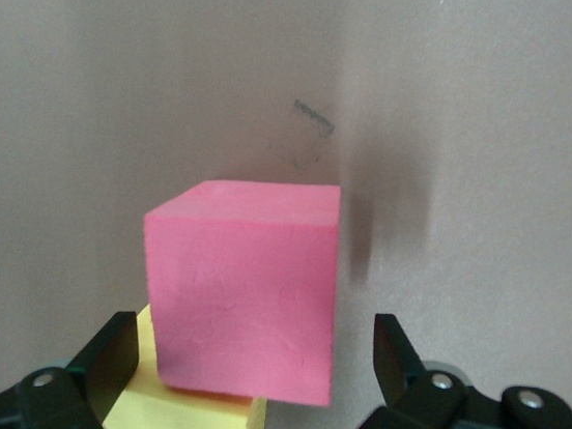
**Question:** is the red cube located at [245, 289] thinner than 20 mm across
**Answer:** no

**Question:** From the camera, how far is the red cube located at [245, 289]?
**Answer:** ~11.8 cm

